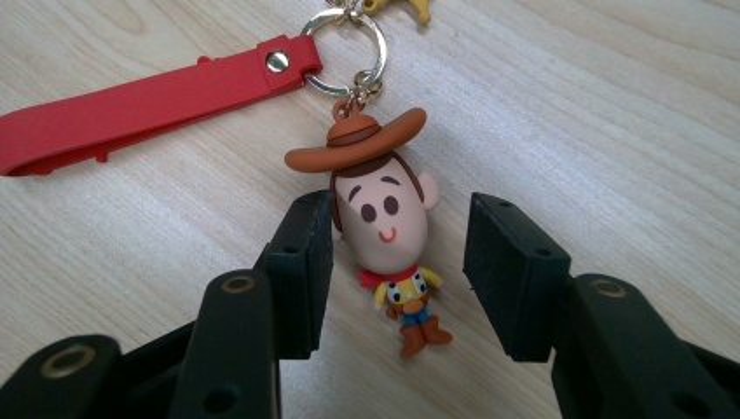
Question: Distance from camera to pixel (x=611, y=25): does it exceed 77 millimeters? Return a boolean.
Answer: True

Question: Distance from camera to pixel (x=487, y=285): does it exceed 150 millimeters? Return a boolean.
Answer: False

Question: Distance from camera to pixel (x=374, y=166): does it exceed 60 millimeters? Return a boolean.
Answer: True

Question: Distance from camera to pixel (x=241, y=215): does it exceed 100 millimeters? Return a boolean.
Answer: True

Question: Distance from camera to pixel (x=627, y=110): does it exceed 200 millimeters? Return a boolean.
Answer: False

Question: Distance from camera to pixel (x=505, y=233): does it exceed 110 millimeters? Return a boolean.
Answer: False

